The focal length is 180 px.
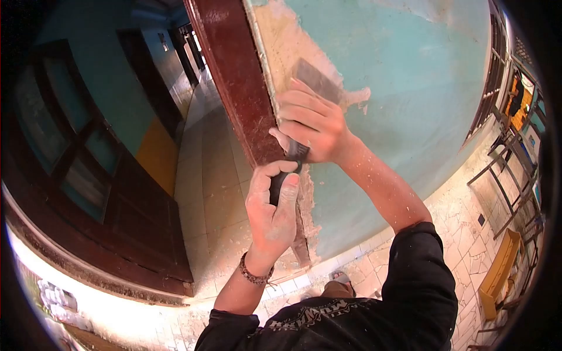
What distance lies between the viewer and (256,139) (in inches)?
10.62

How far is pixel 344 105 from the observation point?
276 millimetres

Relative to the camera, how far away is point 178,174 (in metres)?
2.00

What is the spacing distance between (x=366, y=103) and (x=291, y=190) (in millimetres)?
225

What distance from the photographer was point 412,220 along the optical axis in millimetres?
236

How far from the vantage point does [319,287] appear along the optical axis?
1.12 metres

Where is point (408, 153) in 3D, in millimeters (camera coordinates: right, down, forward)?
(451, -65, 498)

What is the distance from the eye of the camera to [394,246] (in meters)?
0.26

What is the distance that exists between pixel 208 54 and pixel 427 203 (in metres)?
1.93

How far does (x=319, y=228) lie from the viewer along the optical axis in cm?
62.1

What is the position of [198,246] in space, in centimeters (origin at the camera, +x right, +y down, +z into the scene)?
(-65.6, 61.9, 130.1)

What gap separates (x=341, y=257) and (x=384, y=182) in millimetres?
1168

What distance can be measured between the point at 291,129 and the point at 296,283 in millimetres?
1292

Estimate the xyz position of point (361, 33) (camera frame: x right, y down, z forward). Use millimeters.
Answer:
(125, -208, 185)

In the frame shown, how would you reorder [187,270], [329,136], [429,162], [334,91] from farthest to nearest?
[187,270]
[429,162]
[334,91]
[329,136]

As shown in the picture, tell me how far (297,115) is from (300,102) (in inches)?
0.66

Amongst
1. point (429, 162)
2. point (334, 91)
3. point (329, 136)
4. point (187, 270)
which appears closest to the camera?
point (329, 136)

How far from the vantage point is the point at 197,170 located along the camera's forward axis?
1867mm

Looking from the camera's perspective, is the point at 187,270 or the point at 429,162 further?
the point at 187,270

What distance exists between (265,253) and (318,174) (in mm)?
226

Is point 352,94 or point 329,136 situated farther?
point 352,94

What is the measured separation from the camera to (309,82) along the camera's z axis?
0.22 meters
